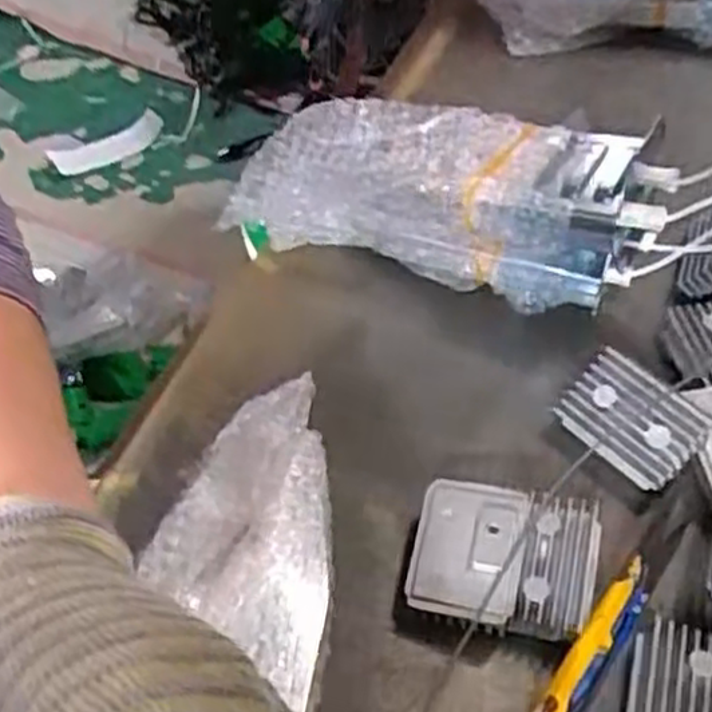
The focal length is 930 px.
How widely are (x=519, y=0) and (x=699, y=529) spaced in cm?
31.2

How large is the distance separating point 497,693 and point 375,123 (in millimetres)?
233

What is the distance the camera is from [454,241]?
366mm

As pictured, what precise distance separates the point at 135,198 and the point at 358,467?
1268 mm

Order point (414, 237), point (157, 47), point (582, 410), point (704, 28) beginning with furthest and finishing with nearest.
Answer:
point (157, 47)
point (704, 28)
point (414, 237)
point (582, 410)

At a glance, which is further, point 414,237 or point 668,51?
point 668,51

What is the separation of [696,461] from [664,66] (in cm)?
27.5

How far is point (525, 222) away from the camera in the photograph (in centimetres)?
34.5

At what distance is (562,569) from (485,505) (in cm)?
3.2

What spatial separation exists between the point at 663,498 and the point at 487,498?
0.069 m

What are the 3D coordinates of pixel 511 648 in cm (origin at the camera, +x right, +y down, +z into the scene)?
(4.9, 9.2, 29.1)

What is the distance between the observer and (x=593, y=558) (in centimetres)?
30.5

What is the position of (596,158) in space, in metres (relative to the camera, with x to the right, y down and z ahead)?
(0.090, -0.074, 0.359)

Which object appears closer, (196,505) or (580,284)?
(196,505)

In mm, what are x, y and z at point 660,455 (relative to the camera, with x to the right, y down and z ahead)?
(105, 35, 327)

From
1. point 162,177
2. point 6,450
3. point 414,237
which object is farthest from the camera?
point 162,177

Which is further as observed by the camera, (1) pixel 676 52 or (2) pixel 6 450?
(1) pixel 676 52

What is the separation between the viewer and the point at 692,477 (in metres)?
0.331

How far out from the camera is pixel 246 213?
0.383 meters

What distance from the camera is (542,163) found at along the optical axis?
366mm

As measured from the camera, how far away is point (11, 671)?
16.7 cm

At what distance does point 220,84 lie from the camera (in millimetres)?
1631

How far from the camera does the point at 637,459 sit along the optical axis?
0.330 m
